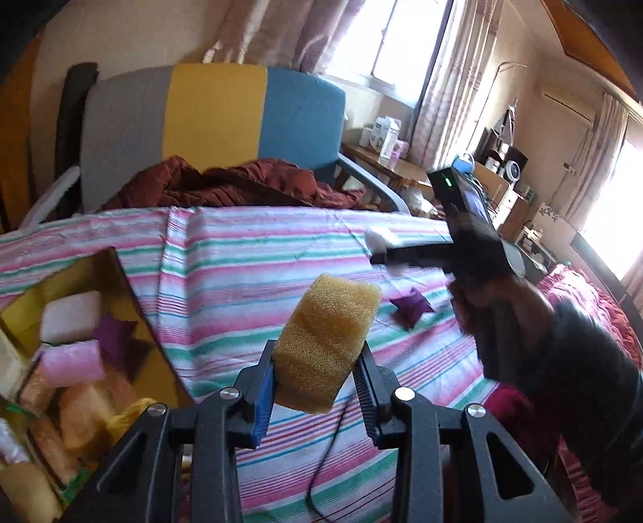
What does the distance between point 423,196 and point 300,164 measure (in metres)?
0.728

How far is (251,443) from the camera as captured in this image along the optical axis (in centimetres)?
6.1

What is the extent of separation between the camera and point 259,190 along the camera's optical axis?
1.811 ft

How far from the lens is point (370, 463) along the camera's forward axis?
186mm

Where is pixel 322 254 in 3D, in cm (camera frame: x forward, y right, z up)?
(42.2, 1.2, 4.7)

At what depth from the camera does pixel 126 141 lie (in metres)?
0.601

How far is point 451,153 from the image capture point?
1.439 metres

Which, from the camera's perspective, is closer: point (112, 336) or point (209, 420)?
point (209, 420)

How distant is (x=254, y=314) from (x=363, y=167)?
1164 millimetres

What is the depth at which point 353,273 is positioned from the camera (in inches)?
15.97

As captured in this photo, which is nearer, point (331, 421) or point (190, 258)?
point (331, 421)

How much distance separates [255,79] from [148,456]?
1.072 m

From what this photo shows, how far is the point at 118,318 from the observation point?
224mm

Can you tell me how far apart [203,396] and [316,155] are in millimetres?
1025

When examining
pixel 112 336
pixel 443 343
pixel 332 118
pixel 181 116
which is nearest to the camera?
pixel 112 336

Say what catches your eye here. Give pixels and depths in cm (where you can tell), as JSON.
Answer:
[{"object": "striped bed", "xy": [281, 250], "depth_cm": 40.1}, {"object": "open box", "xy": [101, 322]}, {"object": "yellow sponge", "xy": [328, 342], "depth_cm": 10.7}]

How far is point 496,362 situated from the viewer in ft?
0.560

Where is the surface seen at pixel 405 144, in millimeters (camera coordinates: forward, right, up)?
(1343, 579, 884)
